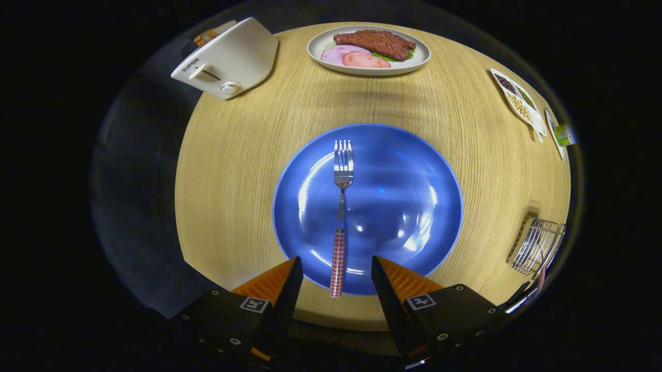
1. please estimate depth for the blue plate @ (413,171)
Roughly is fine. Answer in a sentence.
The blue plate @ (413,171) sits 169 millimetres from the camera.
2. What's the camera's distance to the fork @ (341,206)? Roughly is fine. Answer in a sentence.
The z-distance from the camera to the fork @ (341,206) is 187 millimetres.
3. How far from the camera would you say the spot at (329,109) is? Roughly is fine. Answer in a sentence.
By my estimate, the spot at (329,109) is 197 millimetres from the camera.
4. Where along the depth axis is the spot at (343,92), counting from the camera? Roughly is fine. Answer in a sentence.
Looking through the camera, the spot at (343,92) is about 193 millimetres away.
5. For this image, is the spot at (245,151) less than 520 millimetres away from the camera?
Yes.
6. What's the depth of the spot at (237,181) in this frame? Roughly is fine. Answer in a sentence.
The distance between the lens and the spot at (237,181) is 233 millimetres.
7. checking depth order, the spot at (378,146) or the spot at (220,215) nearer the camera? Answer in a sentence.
In this photo, of the spot at (378,146) and the spot at (220,215), the one closer to the camera is the spot at (378,146).
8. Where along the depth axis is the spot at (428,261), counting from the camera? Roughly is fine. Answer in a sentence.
The distance from the camera to the spot at (428,261) is 155 millimetres.
